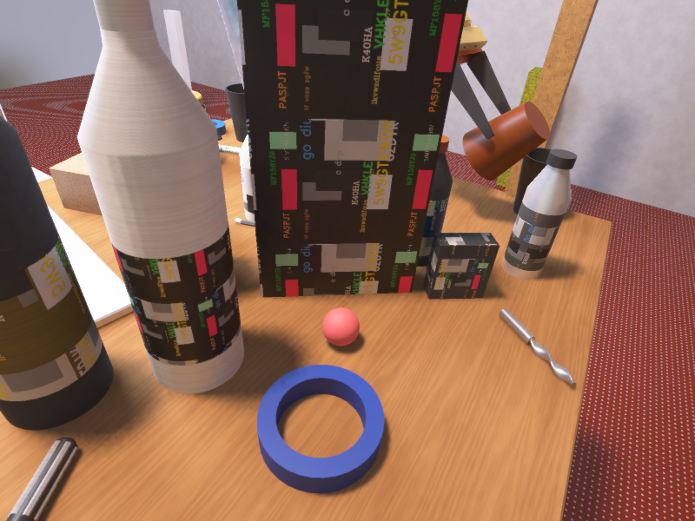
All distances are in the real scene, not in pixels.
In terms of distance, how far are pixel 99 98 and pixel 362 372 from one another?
317mm

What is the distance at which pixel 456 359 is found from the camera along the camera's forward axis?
44.4 cm

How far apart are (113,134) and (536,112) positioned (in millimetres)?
551

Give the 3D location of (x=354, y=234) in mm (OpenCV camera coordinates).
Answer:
(7, -29, 467)

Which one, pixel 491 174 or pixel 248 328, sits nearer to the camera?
pixel 248 328

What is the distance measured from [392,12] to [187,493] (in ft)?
1.354

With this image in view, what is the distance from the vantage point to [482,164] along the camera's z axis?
0.624 m

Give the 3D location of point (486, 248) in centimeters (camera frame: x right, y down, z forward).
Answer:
(15.9, -1.3, 48.1)

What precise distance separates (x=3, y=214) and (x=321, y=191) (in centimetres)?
25.7

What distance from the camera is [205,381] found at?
386mm

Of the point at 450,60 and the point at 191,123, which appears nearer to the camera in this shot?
the point at 191,123

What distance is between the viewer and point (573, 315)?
0.512 metres

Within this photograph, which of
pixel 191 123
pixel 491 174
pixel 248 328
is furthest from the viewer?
pixel 491 174

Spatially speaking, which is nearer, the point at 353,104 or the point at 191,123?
the point at 191,123

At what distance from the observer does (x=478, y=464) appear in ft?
1.156

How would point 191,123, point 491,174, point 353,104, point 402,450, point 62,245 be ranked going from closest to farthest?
1. point 191,123
2. point 62,245
3. point 402,450
4. point 353,104
5. point 491,174

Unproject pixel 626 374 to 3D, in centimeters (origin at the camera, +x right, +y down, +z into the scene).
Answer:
(104.5, 42.7, 157.1)

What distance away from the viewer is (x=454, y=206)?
0.726m

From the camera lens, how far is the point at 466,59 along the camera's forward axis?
63.7 centimetres

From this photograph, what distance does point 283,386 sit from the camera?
14.75 inches

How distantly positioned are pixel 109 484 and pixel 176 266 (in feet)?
0.582

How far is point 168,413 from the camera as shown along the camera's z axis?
373 mm

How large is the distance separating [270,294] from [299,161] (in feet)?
0.565
